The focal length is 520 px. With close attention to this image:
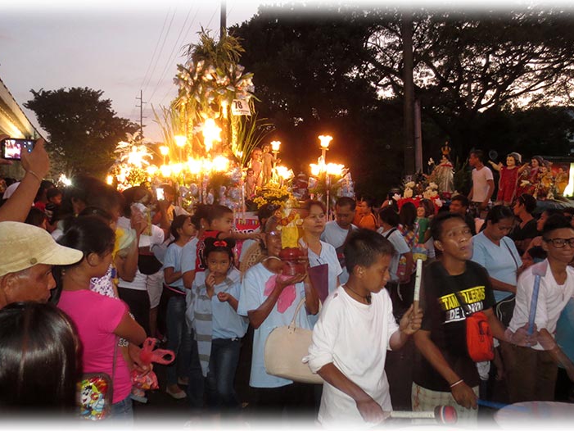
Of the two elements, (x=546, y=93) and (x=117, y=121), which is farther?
(x=117, y=121)

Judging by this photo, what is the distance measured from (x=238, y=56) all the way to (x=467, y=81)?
14669mm

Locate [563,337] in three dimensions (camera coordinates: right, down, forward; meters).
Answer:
(2.20, 0.97, 4.13)

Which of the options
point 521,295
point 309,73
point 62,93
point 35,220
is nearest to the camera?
point 521,295

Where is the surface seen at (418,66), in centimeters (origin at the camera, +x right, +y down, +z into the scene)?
(578, -656, 2289)

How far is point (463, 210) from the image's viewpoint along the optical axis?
806cm

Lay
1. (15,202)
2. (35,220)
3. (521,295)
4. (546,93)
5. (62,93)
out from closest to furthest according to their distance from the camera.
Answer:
(15,202) < (521,295) < (35,220) < (546,93) < (62,93)

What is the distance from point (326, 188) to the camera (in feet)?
29.8

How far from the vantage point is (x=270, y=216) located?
591 centimetres

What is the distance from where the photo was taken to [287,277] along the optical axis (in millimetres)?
3717

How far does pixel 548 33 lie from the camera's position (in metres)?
19.2

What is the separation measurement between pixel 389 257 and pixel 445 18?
65.5 feet

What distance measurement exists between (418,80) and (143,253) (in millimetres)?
20018

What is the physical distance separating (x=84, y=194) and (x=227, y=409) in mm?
2215

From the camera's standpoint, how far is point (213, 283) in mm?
4419

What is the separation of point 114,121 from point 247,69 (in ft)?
142

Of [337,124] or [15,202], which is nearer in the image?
[15,202]

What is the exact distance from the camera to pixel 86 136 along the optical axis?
208ft

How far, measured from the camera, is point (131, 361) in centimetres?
313

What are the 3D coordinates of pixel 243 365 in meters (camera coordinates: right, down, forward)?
(-0.56, 1.93, 6.64)

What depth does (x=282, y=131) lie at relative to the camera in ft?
91.0

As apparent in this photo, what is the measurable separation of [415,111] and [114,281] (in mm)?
14391

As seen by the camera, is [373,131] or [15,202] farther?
[373,131]
